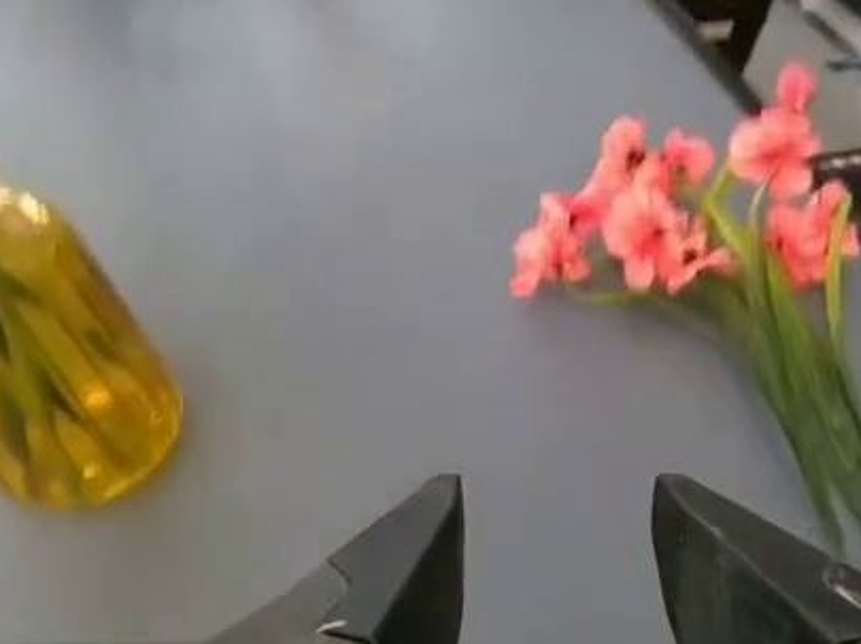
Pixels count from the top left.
To line the gripper up with the yellow vase, it needs to move 14 centimetres to the left.
The forward distance from the fingertips along the gripper's pointing direction to the yellow vase is 7 centimetres.
Aligning the fingers with the yellow vase, as seen in the wrist camera, takes a vertical move of 1 centimetre up.
